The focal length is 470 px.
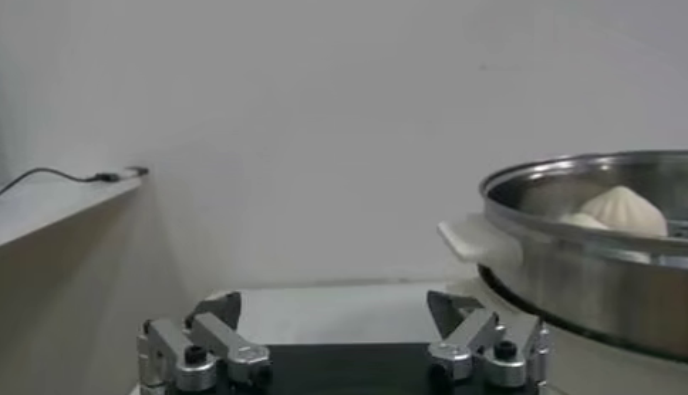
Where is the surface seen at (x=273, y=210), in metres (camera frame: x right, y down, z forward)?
(-0.114, 0.021, 0.743)

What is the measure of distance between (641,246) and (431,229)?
47.2 cm

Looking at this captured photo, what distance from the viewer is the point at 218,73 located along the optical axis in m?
0.698

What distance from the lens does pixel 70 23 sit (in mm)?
692

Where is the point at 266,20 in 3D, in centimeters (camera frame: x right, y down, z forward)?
(-11.5, -26.1, 67.7)

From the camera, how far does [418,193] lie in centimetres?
72.5

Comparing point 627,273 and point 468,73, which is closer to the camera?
point 627,273

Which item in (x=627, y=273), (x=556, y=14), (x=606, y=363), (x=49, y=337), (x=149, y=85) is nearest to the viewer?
(x=627, y=273)

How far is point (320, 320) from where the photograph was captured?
65.2 centimetres

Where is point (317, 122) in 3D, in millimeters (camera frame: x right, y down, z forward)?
(-41, -113, 708)

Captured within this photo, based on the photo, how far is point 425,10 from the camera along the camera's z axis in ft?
2.174

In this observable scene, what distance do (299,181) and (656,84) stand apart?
52.1cm

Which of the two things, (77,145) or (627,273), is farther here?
(77,145)

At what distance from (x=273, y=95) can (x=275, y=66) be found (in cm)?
4.4

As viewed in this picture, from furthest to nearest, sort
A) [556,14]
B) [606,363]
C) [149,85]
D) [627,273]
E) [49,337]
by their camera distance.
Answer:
[49,337] → [149,85] → [556,14] → [606,363] → [627,273]

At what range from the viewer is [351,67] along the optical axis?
68.6 cm

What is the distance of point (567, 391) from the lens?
0.329 metres

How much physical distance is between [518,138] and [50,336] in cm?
86.9

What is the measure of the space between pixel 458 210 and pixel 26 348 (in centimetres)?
81.4

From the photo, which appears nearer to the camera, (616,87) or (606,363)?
(606,363)

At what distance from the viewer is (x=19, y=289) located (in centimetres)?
79.9

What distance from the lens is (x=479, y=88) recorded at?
26.92 inches

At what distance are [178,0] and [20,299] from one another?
1.968 ft
